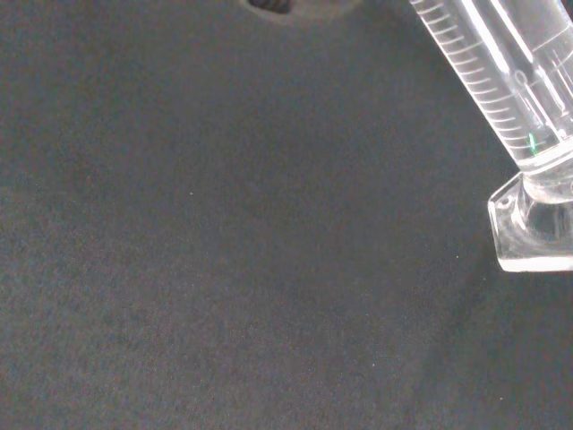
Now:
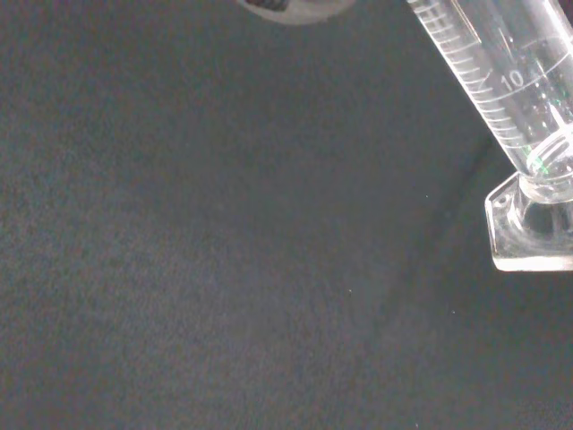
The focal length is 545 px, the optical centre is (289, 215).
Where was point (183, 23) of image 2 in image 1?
[192, 76]
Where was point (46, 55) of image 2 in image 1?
[56, 105]
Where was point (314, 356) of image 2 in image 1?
out of view
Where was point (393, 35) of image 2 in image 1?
[408, 88]
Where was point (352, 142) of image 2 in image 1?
[369, 196]
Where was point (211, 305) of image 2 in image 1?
[213, 375]
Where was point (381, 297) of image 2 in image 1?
[412, 376]
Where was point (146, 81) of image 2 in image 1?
[153, 131]
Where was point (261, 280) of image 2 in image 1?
[270, 348]
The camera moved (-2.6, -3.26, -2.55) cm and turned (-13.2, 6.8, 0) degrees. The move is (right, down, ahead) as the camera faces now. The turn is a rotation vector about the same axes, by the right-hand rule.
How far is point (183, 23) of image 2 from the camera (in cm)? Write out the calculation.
Match in image 1: (192, 76)
Lens distortion: small
Corrected for the turn = (192, 76) rotated by (13.2, -6.8, 0) degrees = (111, -76)
Disparity in y = -76 - 23 = -99 px
Pixels from centre = -76 - 215 = -291 px
Depth = (focal length * move down - pixels from centre * move ahead) / disparity = (545 * (-3.26) - (-291) * (-2.55)) / (-99) = (-1776.7 - 742.05) / (-99) = -2518.75 / (-99) = 25.4 cm
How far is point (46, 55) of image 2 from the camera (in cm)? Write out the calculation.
Match in image 1: (56, 105)
Lens distortion: small
Corrected for the turn = (56, 105) rotated by (13.2, -6.8, 0) degrees = (-49, -47)
Disparity in y = -47 - 55 = -102 px
Pixels from centre = -47 - 215 = -262 px
Depth = (focal length * move down - pixels from centre * move ahead) / disparity = (545 * (-3.26) - (-262) * (-2.55)) / (-102) = (-1776.7 - 668.1) / (-102) = -2444.8 / (-102) = 24.0 cm
